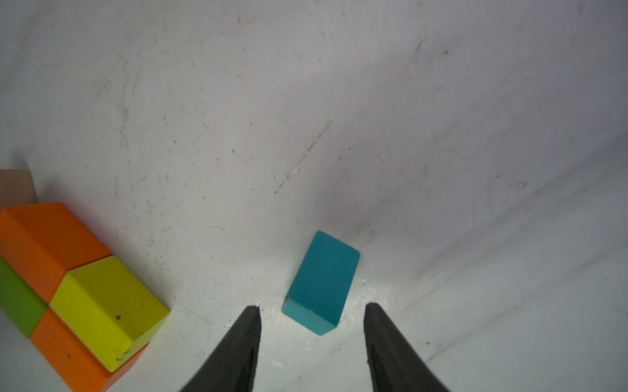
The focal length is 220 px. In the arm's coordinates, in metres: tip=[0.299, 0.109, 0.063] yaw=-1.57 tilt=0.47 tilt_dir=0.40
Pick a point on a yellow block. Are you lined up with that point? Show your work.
Yellow block: pixel (103, 302)
Spot straight below the gripper: (318, 295)
Error right in the picture: about -0.136 m
Error up in the picture: about -0.017 m
Picture right, in the arm's axes = (cos(yaw), sin(yaw)) = (cos(-1.57), sin(-1.57)) = (0.001, -1.000)
Picture up, in the arm's axes = (-sin(yaw), cos(yaw)) = (1.000, 0.001)
Move = error right * picture right + error up * picture up = -0.136 * (0.001, -1.000) + (-0.017) * (1.000, 0.001) = (-0.017, 0.136) m
New position = tip + move = (0.299, 0.109) + (-0.017, 0.136) = (0.282, 0.245) m
Length of the move = sqrt((-0.017)^2 + 0.136^2) = 0.137 m
Lined up (within 0.02 m)? 0.137 >= 0.02, so no
